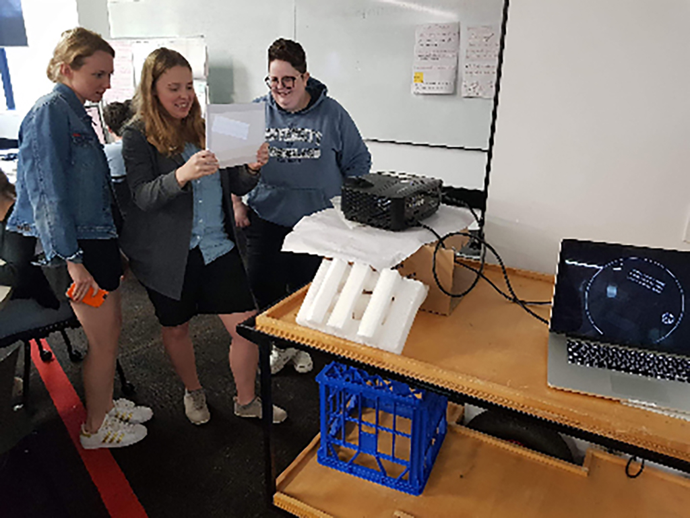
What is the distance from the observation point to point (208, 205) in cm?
174

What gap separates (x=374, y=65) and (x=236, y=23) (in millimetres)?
1235

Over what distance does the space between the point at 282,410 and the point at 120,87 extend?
3598 mm

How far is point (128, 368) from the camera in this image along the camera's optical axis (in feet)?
8.18

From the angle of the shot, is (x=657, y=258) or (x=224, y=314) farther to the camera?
(x=224, y=314)

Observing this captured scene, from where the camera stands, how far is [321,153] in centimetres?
204

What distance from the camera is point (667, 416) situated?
35.4 inches

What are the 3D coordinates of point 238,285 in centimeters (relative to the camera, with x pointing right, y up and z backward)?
(-39, -9, -186)

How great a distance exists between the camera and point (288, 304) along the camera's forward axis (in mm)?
1304

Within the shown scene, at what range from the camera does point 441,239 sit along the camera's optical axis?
125cm

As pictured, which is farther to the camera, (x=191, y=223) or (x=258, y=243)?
(x=258, y=243)

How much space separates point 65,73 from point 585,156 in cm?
153

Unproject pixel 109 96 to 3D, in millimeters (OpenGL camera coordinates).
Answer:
(-2102, 1449, -4590)

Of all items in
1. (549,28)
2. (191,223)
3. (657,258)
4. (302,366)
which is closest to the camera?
(657,258)

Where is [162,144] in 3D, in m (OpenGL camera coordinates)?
(-0.58, 0.36, -1.64)

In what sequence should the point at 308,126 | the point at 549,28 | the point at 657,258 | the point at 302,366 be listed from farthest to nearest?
the point at 302,366 → the point at 308,126 → the point at 549,28 → the point at 657,258

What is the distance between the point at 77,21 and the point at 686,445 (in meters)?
5.41

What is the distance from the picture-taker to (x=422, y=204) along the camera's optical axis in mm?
1285

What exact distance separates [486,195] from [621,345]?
63 centimetres

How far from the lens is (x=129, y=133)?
1618 millimetres

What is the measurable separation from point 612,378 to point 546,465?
0.64 m

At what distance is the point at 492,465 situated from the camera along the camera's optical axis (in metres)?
1.51

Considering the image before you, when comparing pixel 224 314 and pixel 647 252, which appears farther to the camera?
pixel 224 314
